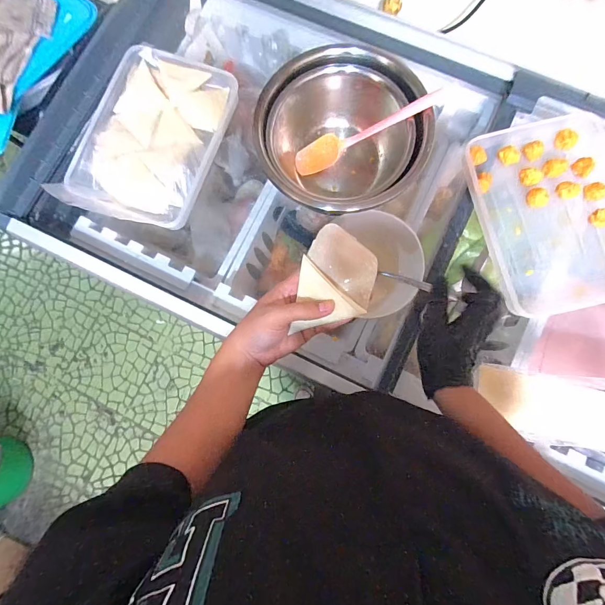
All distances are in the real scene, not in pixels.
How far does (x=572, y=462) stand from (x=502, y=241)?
360 millimetres

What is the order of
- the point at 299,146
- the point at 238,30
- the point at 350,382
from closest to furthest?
the point at 350,382, the point at 299,146, the point at 238,30

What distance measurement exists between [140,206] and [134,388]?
0.97 meters

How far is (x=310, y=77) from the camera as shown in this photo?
0.47 m

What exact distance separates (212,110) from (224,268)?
11.03 inches

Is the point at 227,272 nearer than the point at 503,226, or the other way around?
the point at 503,226

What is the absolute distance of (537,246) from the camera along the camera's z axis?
21.49 inches

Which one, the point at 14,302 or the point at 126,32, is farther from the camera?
the point at 14,302

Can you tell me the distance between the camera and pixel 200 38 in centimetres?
70.2

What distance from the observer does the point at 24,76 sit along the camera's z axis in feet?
2.00

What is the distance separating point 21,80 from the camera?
0.61 m

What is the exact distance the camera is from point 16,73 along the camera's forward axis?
0.61 meters

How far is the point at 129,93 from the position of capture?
0.60 m

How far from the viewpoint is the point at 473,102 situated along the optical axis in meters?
0.62

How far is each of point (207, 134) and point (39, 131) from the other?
278mm

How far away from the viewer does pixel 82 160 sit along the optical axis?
1.925ft

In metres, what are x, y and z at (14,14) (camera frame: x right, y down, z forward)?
(-0.513, -0.512, 0.617)

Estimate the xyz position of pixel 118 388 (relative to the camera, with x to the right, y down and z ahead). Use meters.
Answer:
(-0.710, 0.330, 1.334)

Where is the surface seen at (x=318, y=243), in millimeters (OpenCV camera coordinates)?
(18, -66, 388)

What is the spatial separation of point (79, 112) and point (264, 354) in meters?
0.57

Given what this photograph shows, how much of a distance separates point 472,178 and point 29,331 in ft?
5.26

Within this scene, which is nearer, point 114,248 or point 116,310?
point 114,248

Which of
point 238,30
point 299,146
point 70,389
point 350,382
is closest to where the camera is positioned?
point 350,382
